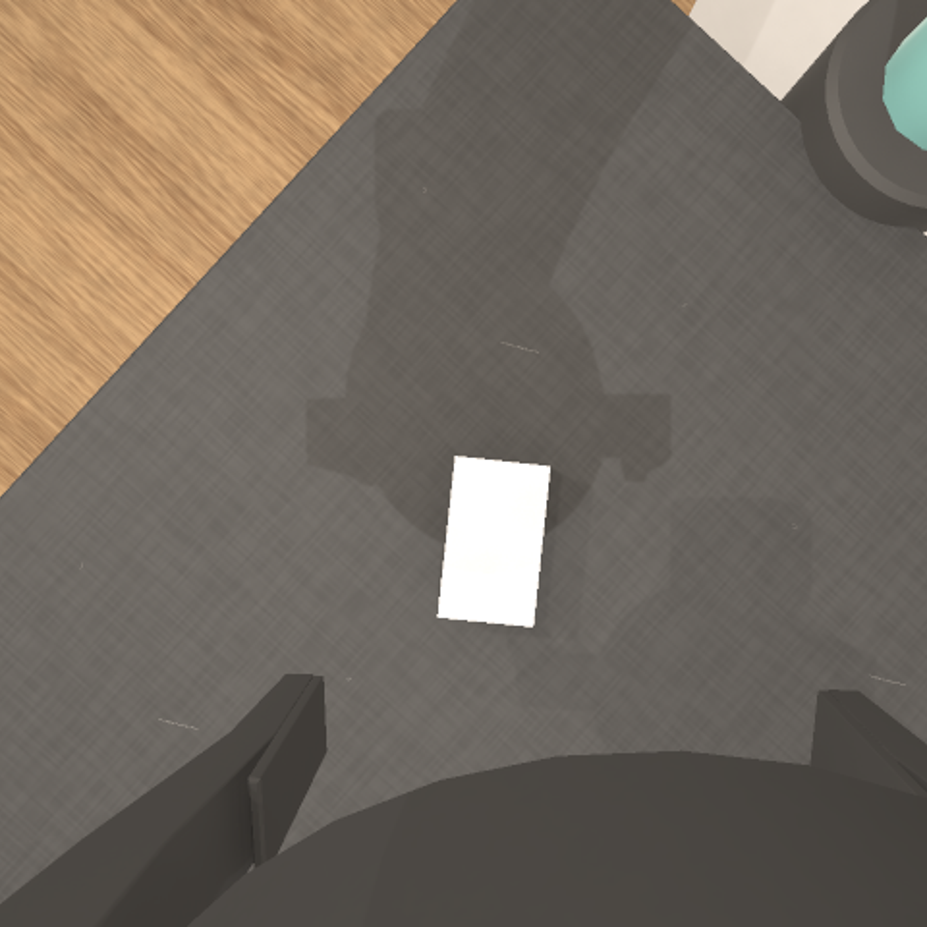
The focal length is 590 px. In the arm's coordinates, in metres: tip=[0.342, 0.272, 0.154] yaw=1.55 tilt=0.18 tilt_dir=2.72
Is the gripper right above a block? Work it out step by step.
Block: at (493, 541)
Spot straight below the gripper: (515, 588)
Error right in the picture ~ -0.008 m
Error up in the picture ~ 0.017 m
Picture right, in the arm's axes = (cos(yaw), sin(yaw)) = (cos(1.55), sin(1.55)) = (0.021, 1.000)
Picture up, in the arm's axes = (-sin(yaw), cos(yaw)) = (-1.000, 0.021)
Move = error right * picture right + error up * picture up = -0.008 * (0.021, 1.000) + 0.017 * (-1.000, 0.021) = (-0.017, -0.008) m
New position = tip + move = (0.342, 0.272) + (-0.017, -0.008) = (0.325, 0.264) m
Distance to move = sqrt((-0.017)**2 + (-0.008)**2) = 0.019 m
Lined up (within 0.02 m)? 0.019 < 0.02, so yes
